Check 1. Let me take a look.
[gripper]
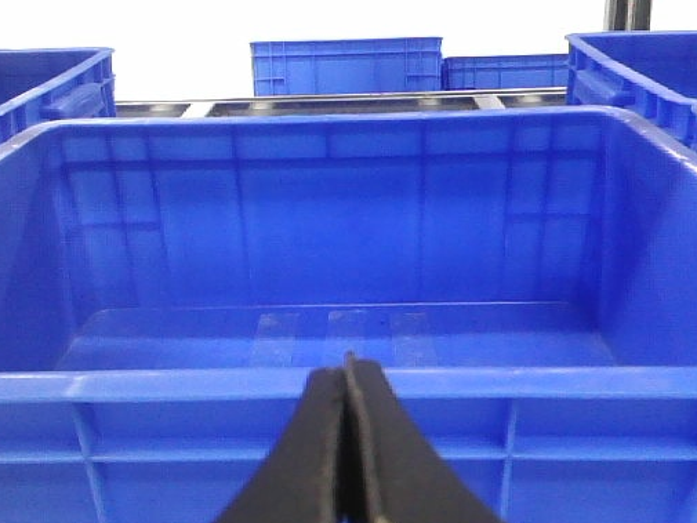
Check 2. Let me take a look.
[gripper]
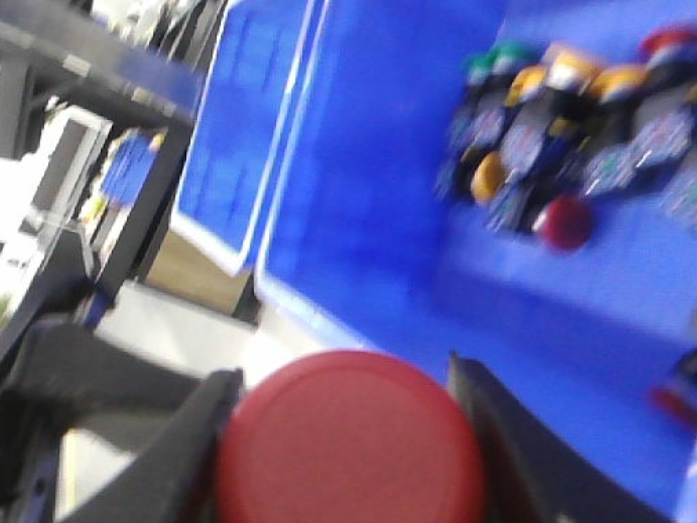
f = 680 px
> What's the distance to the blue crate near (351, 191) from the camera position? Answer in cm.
56.7
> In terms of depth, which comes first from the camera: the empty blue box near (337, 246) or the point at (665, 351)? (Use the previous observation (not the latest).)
point at (665, 351)
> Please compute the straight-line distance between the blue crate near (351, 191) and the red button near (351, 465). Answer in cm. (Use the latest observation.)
48.5
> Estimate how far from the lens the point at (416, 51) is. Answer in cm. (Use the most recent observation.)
57.0
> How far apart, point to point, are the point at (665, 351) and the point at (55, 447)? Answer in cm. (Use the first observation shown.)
33.8
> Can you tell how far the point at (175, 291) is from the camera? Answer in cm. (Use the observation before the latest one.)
55.3
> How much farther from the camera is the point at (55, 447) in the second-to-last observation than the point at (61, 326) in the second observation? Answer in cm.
3.4
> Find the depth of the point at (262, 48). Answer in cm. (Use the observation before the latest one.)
152.5
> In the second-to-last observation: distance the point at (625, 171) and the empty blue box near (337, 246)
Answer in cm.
21.4
